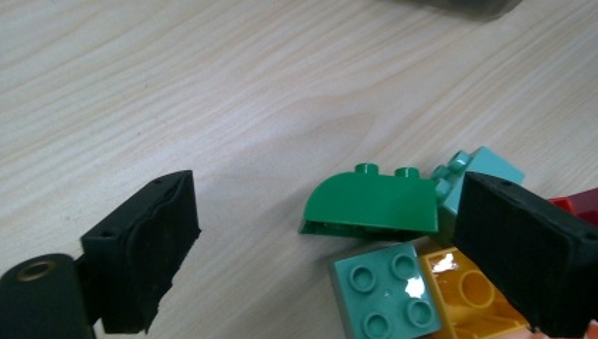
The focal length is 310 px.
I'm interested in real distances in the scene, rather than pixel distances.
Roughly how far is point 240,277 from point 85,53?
14.3cm

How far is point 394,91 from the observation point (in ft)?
0.534

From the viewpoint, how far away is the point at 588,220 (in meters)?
0.118

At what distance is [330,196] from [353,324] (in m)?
0.044

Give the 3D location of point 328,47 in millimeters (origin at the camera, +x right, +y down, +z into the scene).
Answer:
(16, -68, 171)

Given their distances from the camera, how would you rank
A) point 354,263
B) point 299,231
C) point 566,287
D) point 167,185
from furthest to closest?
point 299,231 → point 354,263 → point 167,185 → point 566,287

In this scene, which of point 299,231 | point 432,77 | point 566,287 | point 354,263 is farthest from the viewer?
point 432,77

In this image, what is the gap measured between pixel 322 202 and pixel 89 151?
0.373 ft

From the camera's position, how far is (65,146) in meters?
0.143

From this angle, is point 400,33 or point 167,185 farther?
point 400,33

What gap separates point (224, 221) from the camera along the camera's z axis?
0.135 meters

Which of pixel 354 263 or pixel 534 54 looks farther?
pixel 534 54

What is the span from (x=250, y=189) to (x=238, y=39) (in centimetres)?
8.7

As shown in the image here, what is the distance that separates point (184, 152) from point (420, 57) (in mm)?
136

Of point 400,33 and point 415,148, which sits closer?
point 415,148

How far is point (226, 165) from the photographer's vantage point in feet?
0.472

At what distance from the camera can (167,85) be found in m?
0.157

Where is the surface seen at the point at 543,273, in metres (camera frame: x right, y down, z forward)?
(0.052, 0.022, 0.065)

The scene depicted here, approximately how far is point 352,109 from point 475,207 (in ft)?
0.285

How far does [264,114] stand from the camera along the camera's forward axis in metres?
0.154

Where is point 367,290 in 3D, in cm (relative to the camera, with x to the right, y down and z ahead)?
(2.4, 4.1, 10.6)

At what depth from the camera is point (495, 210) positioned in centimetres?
7.7

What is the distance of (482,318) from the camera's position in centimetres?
10.9
